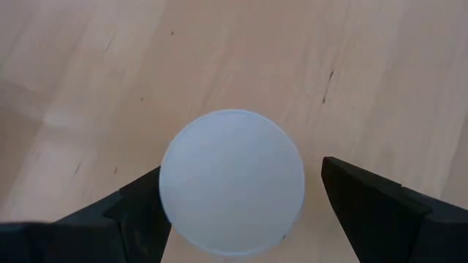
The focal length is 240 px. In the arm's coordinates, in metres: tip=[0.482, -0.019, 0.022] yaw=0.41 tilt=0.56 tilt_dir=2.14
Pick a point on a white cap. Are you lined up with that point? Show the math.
White cap: at (232, 181)
Where the gripper would land: (257, 171)
Offset right in the picture ≈ -0.007 m
Offset up in the picture ≈ -0.004 m
Picture right, in the arm's axes = (cos(yaw), sin(yaw)) = (cos(0.41), sin(0.41)) = (0.917, 0.399)
Picture up, in the arm's axes = (-sin(yaw), cos(yaw)) = (-0.399, 0.917)
Move = offset right * picture right + offset up * picture up = -0.007 * (0.917, 0.399) + (-0.004) * (-0.399, 0.917) = (-0.005, -0.006) m
New position = tip + move = (0.482, -0.019) + (-0.005, -0.006) = (0.477, -0.025) m
Length of the move = sqrt((-0.005)^2 + (-0.006)^2) = 0.008 m
Lined up (within 0.02 m)? 0.008 < 0.02, so yes
